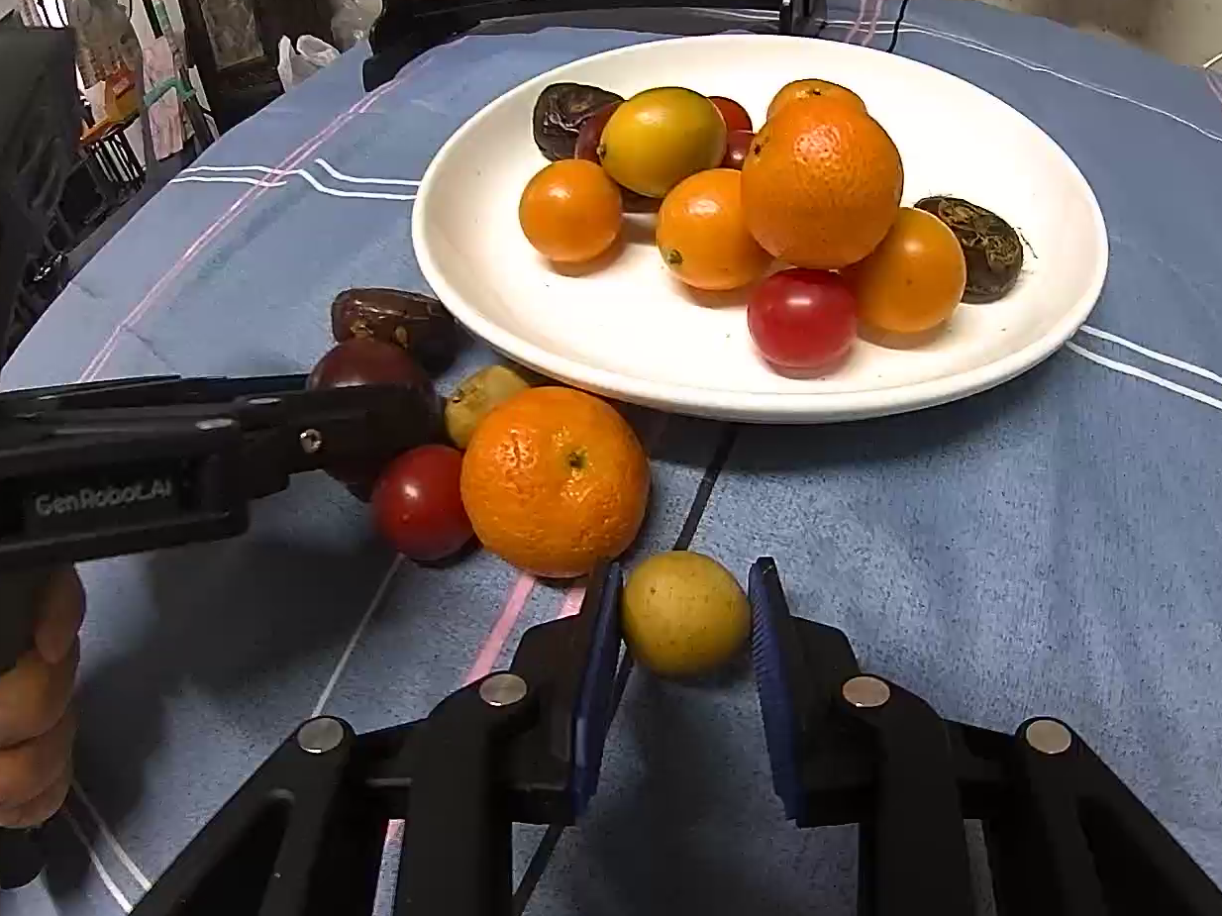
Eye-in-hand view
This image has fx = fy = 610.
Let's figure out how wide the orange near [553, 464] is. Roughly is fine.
About 4 centimetres

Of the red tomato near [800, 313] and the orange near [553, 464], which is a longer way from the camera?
The red tomato

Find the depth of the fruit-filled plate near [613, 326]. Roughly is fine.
About 19 centimetres

